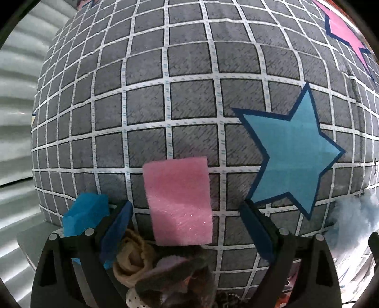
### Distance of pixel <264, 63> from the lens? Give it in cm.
It's roughly 8.1 cm from the lens.

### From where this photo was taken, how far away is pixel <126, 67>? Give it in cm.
Around 10.1 cm.

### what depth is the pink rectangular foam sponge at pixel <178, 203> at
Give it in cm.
It's about 9.1 cm away.

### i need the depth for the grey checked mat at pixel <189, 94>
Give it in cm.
Close to 9.6 cm.

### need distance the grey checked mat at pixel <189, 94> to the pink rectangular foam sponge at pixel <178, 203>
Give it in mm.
75 mm

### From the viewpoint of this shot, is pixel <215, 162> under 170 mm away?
yes

